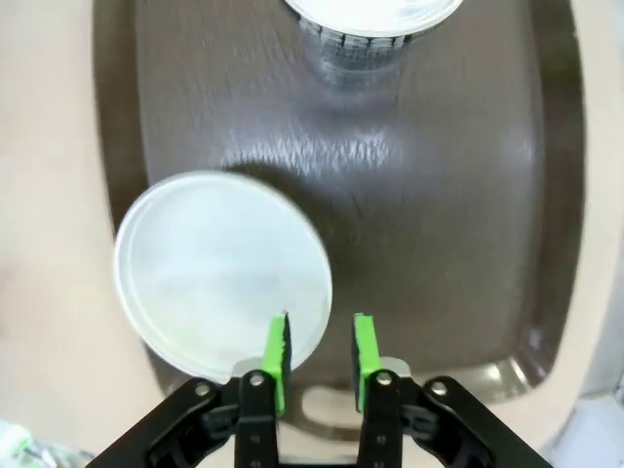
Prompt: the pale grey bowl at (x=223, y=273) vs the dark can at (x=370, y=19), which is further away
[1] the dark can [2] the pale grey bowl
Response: [2] the pale grey bowl

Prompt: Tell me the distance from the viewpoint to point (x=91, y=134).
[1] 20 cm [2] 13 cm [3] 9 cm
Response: [1] 20 cm

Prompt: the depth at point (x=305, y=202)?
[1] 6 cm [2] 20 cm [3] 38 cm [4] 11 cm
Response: [2] 20 cm

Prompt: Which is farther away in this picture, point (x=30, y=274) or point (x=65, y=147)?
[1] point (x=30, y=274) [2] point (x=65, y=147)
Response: [1] point (x=30, y=274)

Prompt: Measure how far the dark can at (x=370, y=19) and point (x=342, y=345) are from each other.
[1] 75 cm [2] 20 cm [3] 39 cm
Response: [2] 20 cm

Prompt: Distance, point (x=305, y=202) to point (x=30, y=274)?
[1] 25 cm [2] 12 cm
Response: [1] 25 cm

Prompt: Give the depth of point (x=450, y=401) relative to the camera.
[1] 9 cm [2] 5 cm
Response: [1] 9 cm

